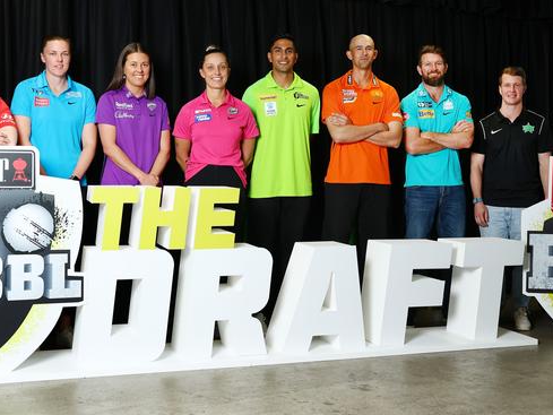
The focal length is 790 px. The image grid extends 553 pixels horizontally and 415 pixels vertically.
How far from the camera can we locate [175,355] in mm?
3943

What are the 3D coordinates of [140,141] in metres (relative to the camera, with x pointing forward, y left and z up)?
(4.76, 0.81, 0.39)

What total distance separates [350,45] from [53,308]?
2795mm

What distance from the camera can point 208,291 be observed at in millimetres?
3903

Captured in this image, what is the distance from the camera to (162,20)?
17.7 ft

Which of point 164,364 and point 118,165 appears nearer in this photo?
point 164,364

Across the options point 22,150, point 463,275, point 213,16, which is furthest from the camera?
point 213,16

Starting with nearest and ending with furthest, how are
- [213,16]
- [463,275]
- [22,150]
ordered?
[22,150], [463,275], [213,16]

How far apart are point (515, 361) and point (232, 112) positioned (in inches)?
85.2

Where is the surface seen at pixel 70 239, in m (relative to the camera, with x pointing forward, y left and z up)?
(3.82, 0.98, -0.15)

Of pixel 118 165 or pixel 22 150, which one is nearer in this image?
pixel 22 150

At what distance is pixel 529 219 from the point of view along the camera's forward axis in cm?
460

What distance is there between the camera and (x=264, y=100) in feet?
16.4

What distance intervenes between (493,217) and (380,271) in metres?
1.22

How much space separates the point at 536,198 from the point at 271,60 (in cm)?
192

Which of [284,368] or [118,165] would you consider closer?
[284,368]

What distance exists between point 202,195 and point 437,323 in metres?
1.99

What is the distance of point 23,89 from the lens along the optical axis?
180 inches

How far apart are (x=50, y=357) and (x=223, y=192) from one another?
117 cm

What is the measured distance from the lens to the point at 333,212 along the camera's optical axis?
5068 millimetres

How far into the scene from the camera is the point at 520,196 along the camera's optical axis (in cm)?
501

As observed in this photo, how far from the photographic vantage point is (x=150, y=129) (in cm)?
479

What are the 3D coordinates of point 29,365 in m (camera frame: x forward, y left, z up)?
(3.82, 1.17, -0.75)
